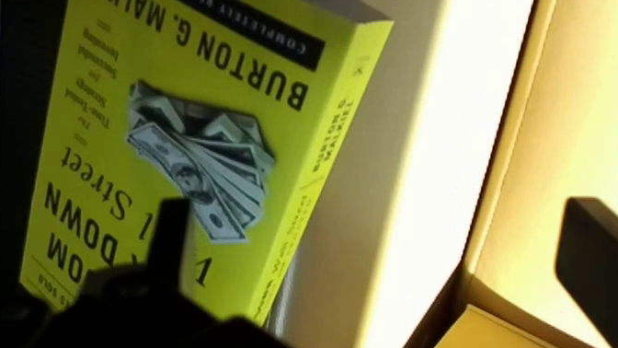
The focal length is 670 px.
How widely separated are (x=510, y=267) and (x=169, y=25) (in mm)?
352

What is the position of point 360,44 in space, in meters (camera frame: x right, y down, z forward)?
(0.017, -0.044, 0.230)

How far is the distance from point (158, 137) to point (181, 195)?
0.085 ft

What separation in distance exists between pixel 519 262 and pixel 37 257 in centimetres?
34.0

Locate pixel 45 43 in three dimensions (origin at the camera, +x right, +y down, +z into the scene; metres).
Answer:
(-0.592, -0.292, 1.467)

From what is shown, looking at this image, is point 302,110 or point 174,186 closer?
point 302,110

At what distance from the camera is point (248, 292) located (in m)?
0.270

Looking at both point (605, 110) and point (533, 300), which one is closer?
point (605, 110)

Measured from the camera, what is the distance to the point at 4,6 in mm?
1524

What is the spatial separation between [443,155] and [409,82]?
0.100m

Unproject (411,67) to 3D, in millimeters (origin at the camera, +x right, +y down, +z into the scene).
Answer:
(49, -52, 333)

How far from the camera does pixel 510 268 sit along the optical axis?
518mm

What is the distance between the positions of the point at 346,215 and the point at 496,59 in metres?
0.184

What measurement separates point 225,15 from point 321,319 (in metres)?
0.174

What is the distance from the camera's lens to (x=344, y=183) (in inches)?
12.39

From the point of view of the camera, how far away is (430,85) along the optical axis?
363 millimetres

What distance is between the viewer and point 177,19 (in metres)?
0.257

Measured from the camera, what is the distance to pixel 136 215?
0.292 metres

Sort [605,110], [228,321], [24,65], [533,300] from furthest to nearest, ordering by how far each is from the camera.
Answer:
[24,65] > [533,300] > [605,110] > [228,321]

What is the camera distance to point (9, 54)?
155.8cm

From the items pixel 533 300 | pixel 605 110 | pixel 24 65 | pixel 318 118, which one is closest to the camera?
pixel 318 118

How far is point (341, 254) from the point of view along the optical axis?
34.4cm
